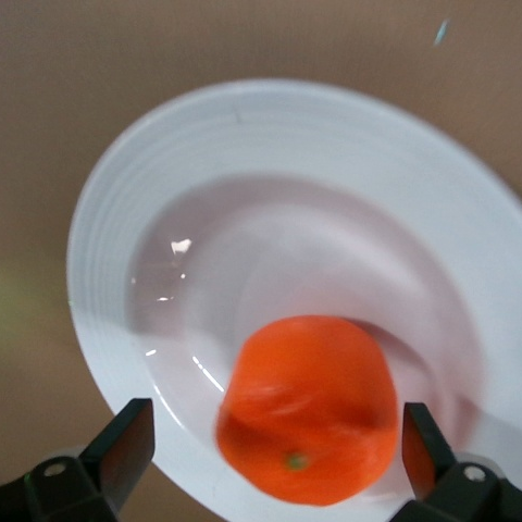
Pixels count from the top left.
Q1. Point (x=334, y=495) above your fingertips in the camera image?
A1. no

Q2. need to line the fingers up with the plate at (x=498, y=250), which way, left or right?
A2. right

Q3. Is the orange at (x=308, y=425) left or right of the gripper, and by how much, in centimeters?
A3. right: 1.1

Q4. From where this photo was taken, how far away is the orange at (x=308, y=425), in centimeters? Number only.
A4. 13.9

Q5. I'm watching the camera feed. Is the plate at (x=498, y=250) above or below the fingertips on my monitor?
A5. above

